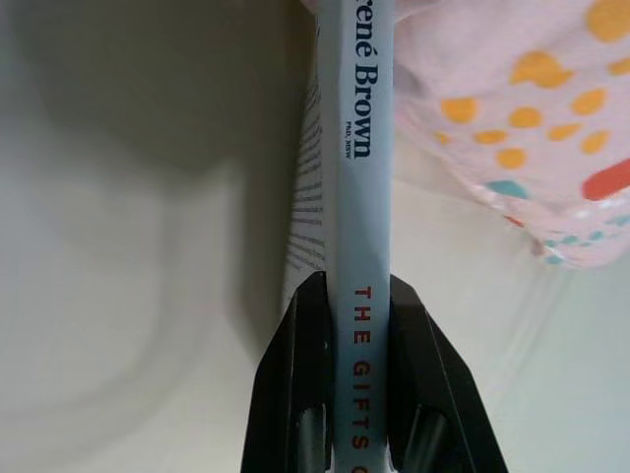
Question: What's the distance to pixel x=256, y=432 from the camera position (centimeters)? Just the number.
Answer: 6.3

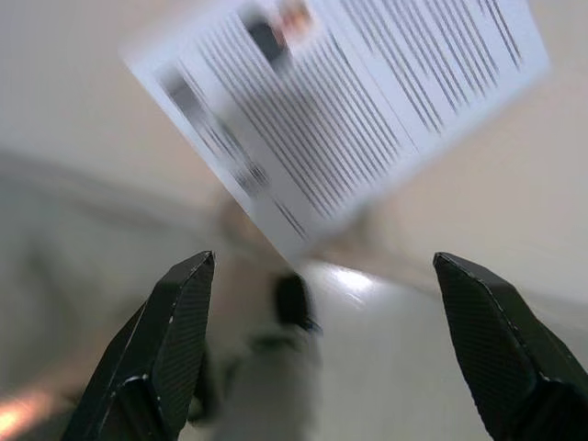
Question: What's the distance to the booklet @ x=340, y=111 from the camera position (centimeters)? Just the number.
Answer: 19.5

